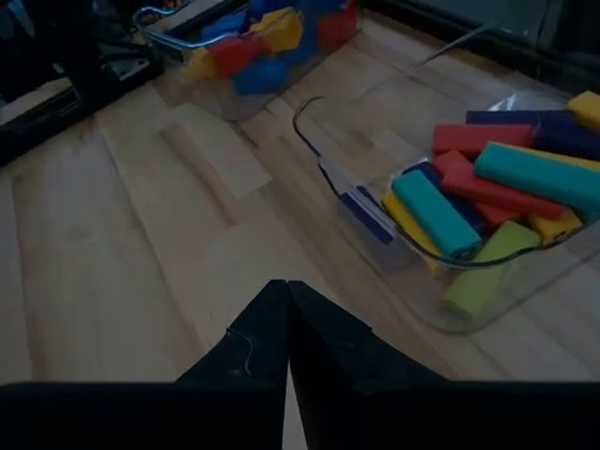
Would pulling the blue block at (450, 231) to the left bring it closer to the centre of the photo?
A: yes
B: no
A
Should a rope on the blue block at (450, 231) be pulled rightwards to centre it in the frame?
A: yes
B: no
B
